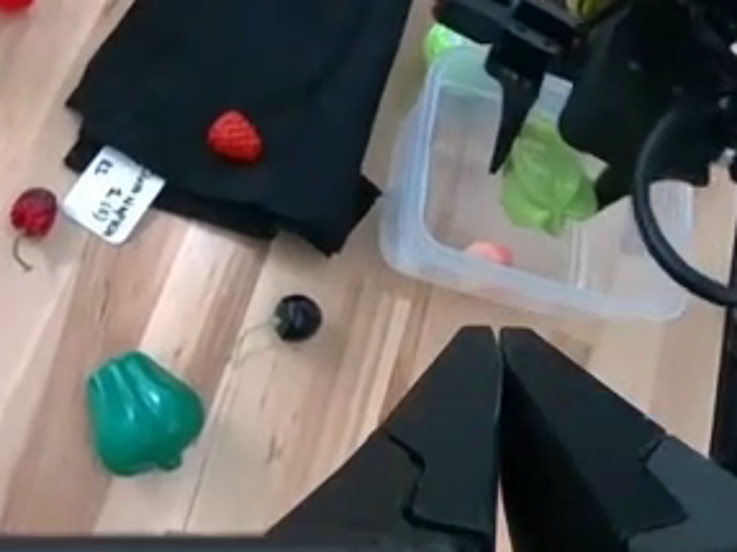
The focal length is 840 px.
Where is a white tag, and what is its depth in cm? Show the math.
Position in the image: (116, 188)
Edge pixels: (88, 230), (134, 162)
Size in the image = sqrt((134 - 88)^2 + (230 - 162)^2) = 82 px
Physical size: about 4.2 cm
Depth = focal length * physical size / size in the image = 840 * 4.2 / 82 = 43.0 cm
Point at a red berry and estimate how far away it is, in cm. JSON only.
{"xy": [232, 137], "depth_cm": 44.6}
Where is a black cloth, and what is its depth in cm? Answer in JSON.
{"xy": [260, 26], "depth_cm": 48.6}
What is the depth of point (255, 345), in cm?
44.1
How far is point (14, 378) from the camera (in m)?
0.39
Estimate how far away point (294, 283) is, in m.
0.46
